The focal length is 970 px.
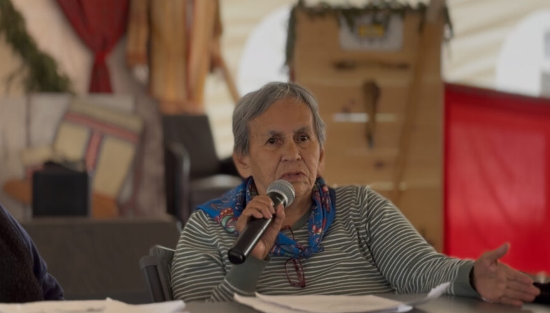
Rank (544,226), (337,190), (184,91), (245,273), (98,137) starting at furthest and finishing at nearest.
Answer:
1. (184,91)
2. (98,137)
3. (544,226)
4. (337,190)
5. (245,273)

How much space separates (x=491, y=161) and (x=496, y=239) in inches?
14.7

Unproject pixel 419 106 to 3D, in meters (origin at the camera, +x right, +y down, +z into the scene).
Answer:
(0.70, -0.24, 4.73)

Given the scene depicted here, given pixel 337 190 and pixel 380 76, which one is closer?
pixel 337 190

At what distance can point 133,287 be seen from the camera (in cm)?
275

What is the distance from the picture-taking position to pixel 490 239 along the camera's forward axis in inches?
182

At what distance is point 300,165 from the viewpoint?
211 centimetres

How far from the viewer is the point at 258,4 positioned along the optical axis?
716 cm

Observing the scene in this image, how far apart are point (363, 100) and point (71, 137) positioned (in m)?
1.86

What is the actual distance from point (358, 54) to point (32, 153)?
2.00m

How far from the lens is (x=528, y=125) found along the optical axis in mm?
4602

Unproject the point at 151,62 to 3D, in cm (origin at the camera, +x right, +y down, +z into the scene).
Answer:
(-86, -65, 673)

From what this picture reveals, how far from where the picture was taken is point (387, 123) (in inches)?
186

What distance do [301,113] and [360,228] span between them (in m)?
0.28

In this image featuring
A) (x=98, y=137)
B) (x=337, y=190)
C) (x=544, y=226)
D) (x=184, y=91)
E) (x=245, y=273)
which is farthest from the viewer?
(x=184, y=91)

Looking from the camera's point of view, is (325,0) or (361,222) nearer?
(361,222)

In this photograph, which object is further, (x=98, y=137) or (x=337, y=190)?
(x=98, y=137)

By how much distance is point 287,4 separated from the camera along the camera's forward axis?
718 centimetres

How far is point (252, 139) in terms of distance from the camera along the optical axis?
2.18 meters

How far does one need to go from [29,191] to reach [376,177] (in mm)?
1919

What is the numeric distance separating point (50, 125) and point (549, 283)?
437 cm

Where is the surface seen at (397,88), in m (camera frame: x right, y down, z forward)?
(0.59, -0.33, 4.72)

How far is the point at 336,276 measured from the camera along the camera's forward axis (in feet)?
6.71
